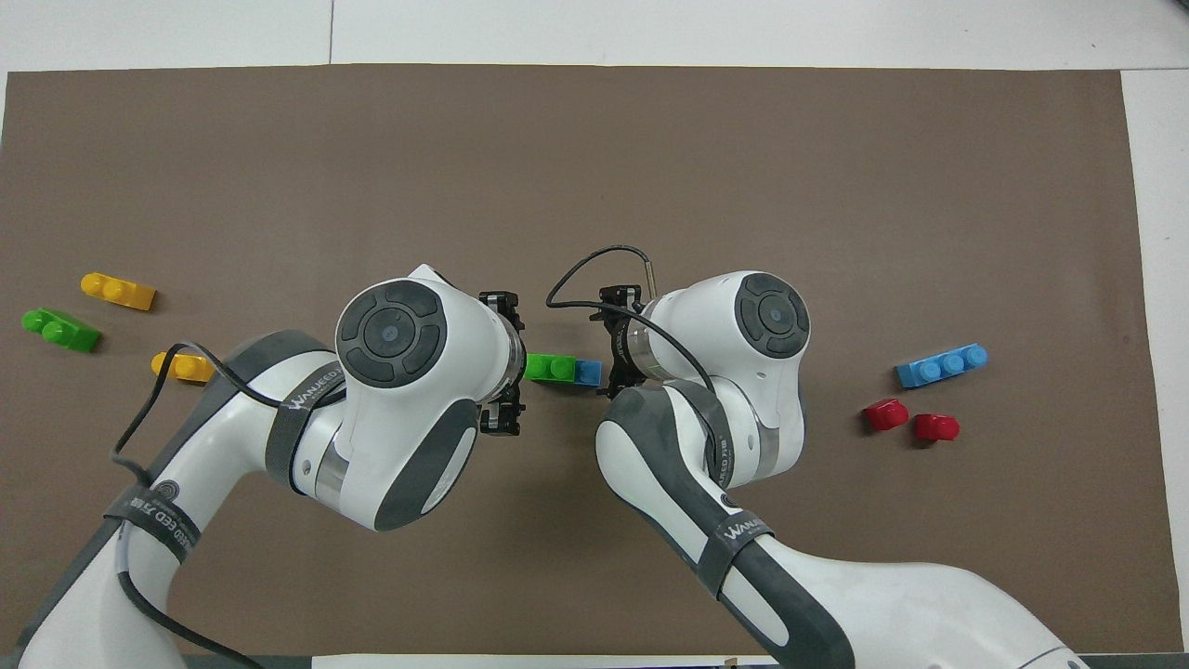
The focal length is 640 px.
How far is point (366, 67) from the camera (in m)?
0.89
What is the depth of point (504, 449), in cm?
84.1
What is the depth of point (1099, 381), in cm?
84.6
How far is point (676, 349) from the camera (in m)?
0.55
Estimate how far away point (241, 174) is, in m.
0.88
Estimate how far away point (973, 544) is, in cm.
82.2
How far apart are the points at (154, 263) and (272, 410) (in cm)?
61.5
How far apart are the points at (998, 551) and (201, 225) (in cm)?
115.1
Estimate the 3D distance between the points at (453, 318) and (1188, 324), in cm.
99.3
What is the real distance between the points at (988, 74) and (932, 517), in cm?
61.7
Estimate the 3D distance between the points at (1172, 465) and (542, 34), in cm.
103.2
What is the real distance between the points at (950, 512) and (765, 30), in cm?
70.8
